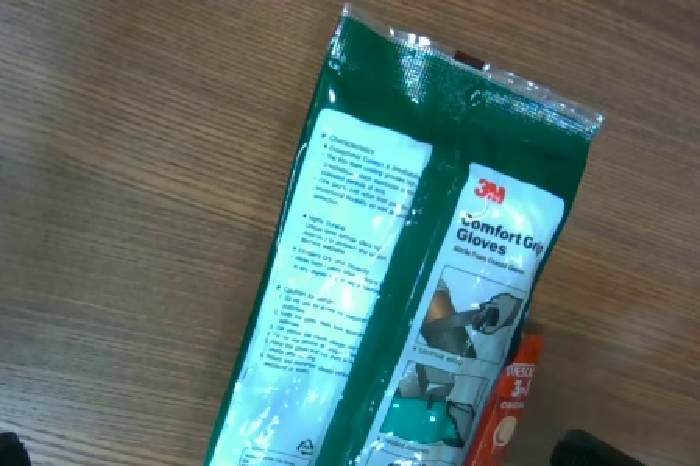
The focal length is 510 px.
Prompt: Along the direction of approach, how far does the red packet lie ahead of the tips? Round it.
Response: About 13 centimetres

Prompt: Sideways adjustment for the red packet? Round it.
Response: 10 centimetres right

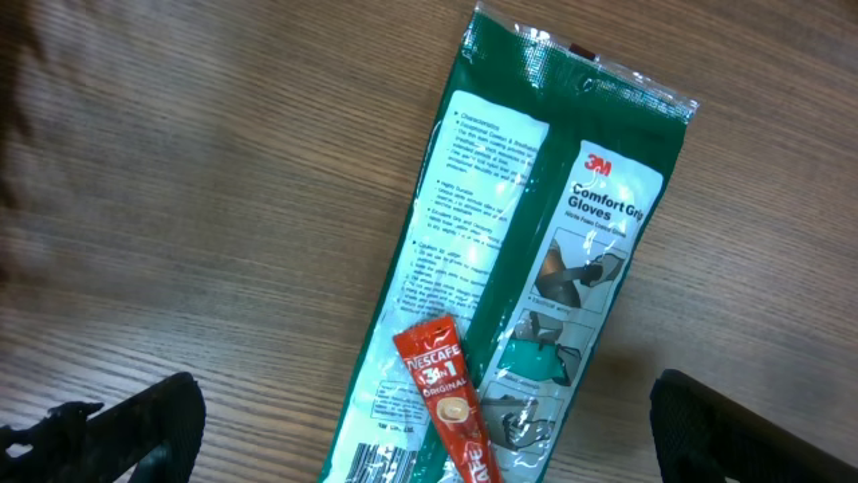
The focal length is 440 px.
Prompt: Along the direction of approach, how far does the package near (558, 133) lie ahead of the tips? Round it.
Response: About 16 centimetres

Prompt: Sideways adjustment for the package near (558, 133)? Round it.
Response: 7 centimetres right

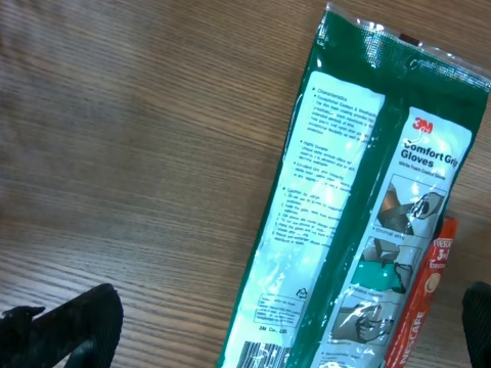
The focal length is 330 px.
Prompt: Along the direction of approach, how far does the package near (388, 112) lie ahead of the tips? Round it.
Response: About 15 centimetres

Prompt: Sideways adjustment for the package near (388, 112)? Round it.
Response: 6 centimetres right

